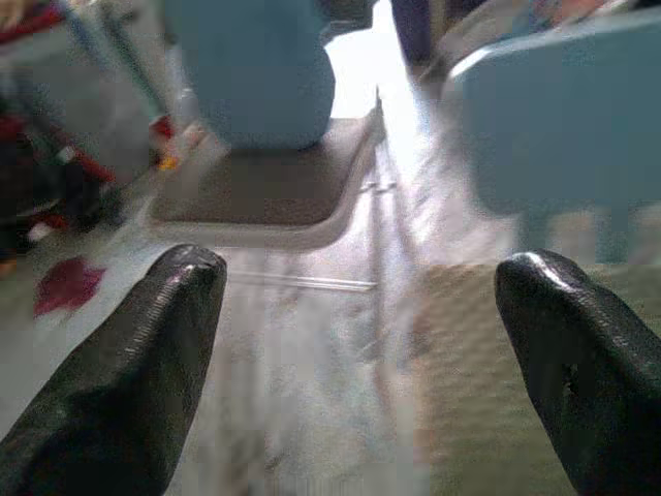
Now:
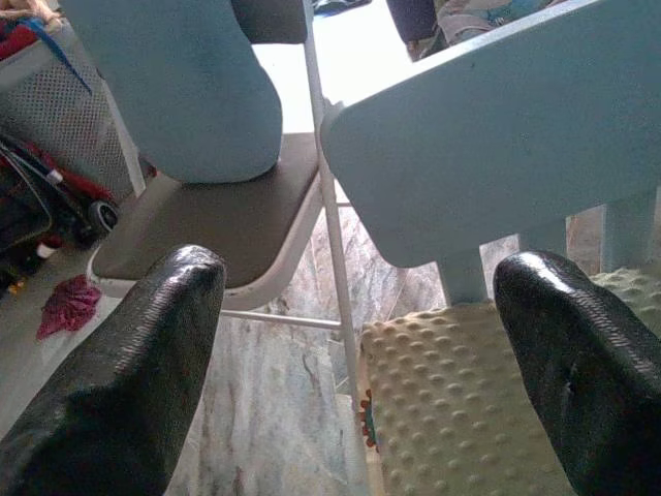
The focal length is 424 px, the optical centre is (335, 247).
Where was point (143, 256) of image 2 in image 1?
[199, 209]
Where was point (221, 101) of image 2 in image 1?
[288, 72]
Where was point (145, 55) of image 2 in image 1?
[222, 25]
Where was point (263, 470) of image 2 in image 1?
[287, 430]
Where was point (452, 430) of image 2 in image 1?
hidden
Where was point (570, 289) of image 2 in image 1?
on the gripper
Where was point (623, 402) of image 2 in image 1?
on the gripper
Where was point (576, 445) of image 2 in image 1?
on the gripper
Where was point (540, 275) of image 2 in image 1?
on the gripper
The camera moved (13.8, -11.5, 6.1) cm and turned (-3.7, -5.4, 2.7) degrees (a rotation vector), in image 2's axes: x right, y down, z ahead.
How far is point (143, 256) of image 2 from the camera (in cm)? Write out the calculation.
Same point in image 1: (199, 209)
Lens distortion: small
Without the rotation = (199, 209) rotated by (3.7, 5.4, -2.7) degrees = (239, 188)
Disparity in x = 239 − 143 = 96 px
Pixels from centre = 239 − 335 = -96 px
Depth = (focal length × move right − pixels from centre × move ahead) / disparity = (424 × 13.8 − (-96) × 6.1) / 96 = (5851.2 − (-585.6)) / 96 = 6436.8 / 96 = 67.0 cm
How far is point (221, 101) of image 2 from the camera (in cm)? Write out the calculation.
Same point in image 1: (288, 72)
Lens distortion: small
Without the rotation = (288, 72) rotated by (3.7, 5.4, -2.7) degrees = (318, 42)
Disparity in x = 318 − 221 = 97 px
Pixels from centre = 318 − 335 = -17 px
Depth = (focal length × move right − pixels from centre × move ahead) / disparity = (424 × 13.8 − (-17) × 6.1) / 97 = (5851.2 − (-103.7)) / 97 = 5954.9 / 97 = 61.4 cm
